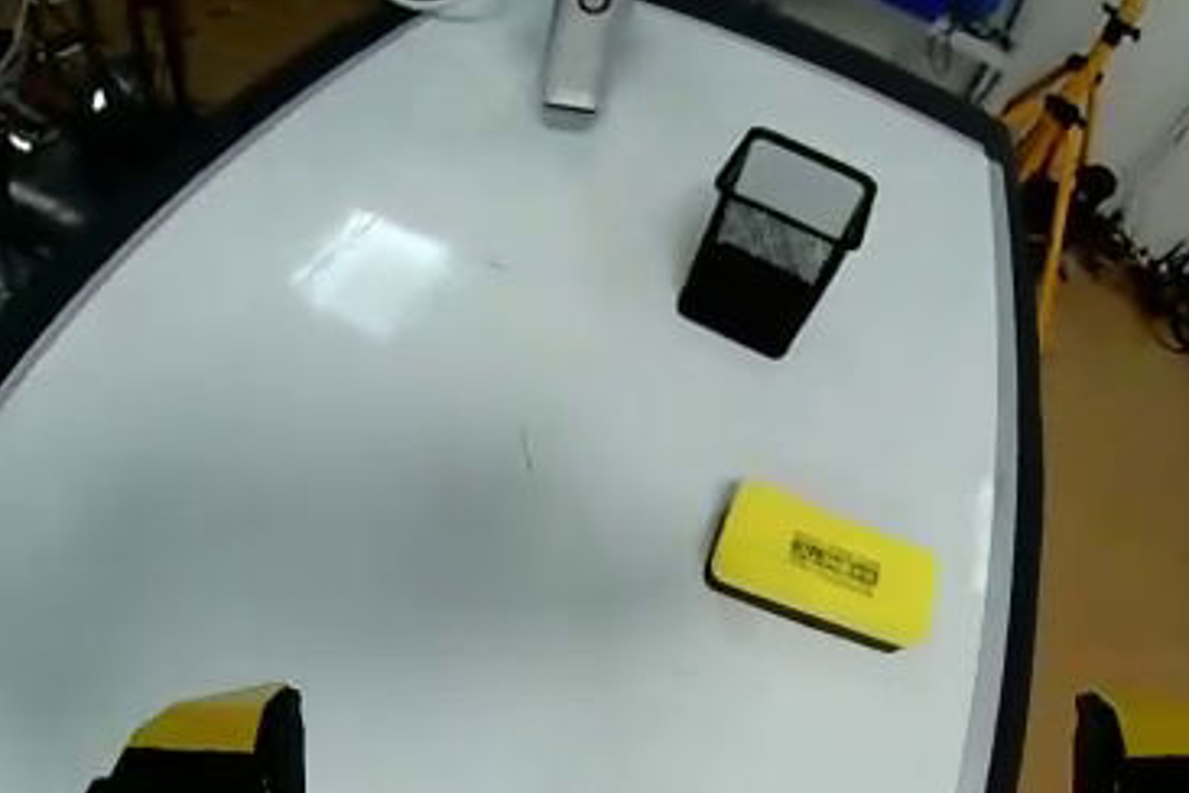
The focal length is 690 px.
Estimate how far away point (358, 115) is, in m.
0.44
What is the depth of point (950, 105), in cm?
69.9
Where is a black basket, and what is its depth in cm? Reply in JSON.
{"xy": [755, 300], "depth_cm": 38.3}
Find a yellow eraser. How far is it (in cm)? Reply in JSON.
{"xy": [813, 567], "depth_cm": 30.3}
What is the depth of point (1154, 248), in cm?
228.1
